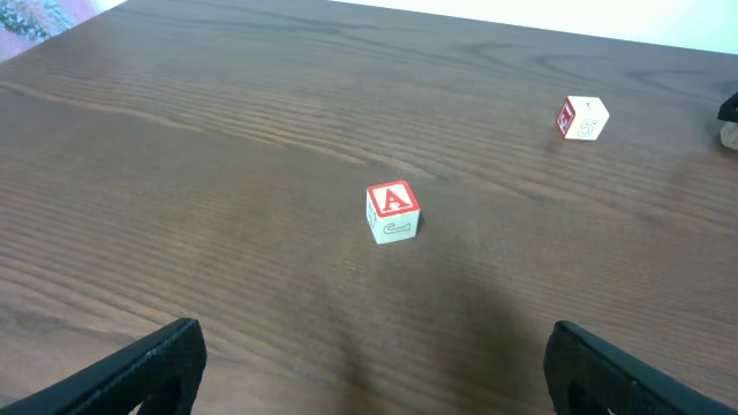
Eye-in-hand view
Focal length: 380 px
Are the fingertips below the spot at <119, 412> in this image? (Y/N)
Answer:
N.
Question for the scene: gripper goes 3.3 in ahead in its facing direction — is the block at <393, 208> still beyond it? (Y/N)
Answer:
Y.
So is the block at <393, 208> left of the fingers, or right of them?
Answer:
Pretty sure it's right.
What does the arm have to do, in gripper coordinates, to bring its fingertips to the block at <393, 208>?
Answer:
It's 0.6 in to the right, 1.5 in down and 6.1 in forward in the gripper's frame.
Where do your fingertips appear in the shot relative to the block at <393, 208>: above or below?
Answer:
The fingertips appear below the block at <393, 208> in the shot.
